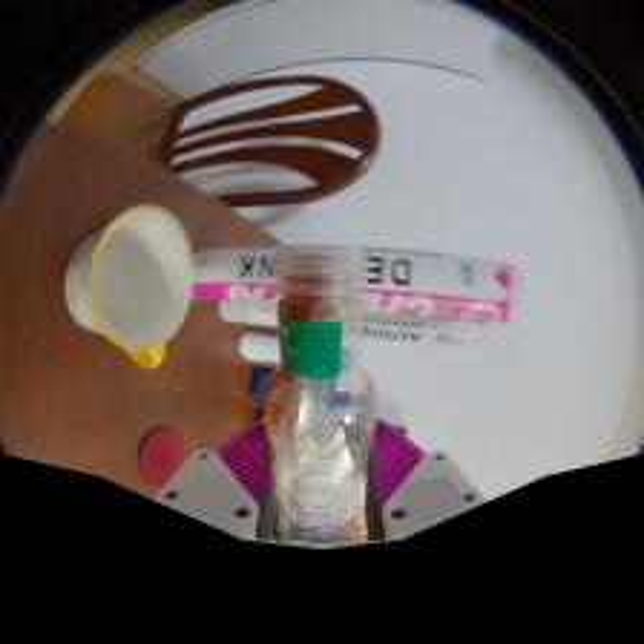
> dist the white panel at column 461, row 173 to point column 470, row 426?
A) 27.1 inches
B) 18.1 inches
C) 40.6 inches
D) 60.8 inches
A
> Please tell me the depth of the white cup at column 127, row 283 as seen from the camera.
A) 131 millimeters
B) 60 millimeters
A
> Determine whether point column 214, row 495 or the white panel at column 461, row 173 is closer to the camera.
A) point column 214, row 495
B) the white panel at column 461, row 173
A
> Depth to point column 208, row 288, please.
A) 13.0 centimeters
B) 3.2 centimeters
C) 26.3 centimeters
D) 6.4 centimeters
C
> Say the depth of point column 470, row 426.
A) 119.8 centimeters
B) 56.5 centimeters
B
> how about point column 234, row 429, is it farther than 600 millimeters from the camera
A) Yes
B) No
B
